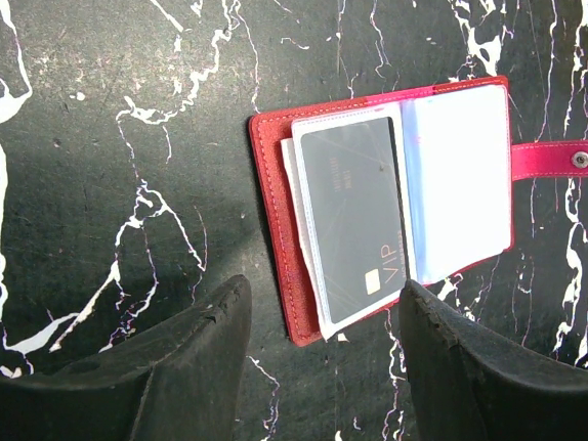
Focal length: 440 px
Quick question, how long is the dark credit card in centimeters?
8 centimeters
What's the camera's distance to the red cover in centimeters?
26 centimeters
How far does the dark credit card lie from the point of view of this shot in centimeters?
19 centimeters
